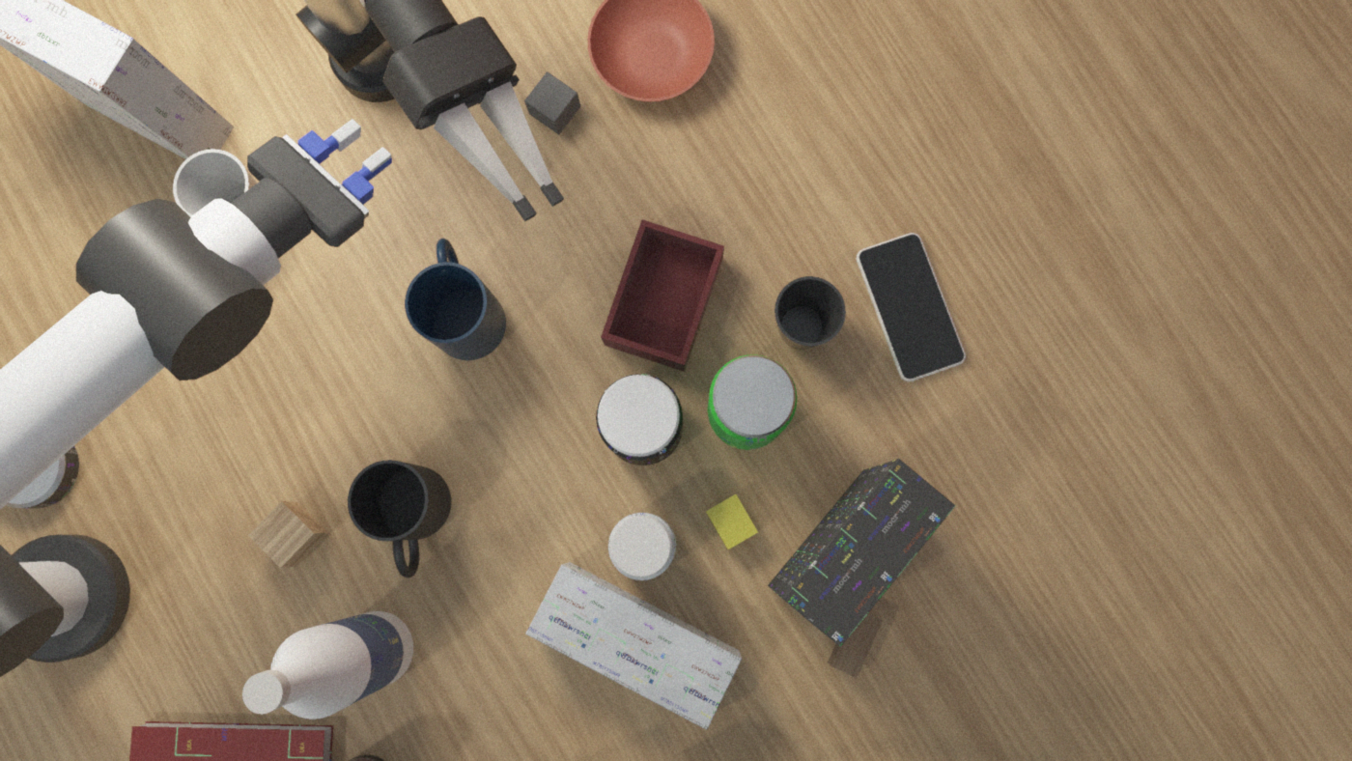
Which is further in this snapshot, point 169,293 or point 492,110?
point 492,110

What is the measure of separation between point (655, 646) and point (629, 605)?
46mm

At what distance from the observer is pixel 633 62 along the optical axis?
119.6cm

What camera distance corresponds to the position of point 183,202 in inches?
43.03

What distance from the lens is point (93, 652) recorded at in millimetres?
1120

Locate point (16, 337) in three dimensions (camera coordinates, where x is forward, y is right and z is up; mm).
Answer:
(1169, -701, 46)

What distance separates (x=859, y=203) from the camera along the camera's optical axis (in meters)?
1.18

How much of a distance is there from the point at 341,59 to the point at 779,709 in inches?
30.72

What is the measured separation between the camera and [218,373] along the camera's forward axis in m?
1.16

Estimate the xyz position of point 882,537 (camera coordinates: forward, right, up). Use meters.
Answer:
(0.931, 0.175, -0.133)

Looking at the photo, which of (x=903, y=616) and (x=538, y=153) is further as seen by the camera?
(x=903, y=616)

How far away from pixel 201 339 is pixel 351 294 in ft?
1.15

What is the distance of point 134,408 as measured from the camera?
1157 mm

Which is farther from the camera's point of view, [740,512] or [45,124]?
[45,124]

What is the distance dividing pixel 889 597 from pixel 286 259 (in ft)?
2.39

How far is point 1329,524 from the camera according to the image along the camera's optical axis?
1.12 meters

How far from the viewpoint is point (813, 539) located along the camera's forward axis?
1.06 meters
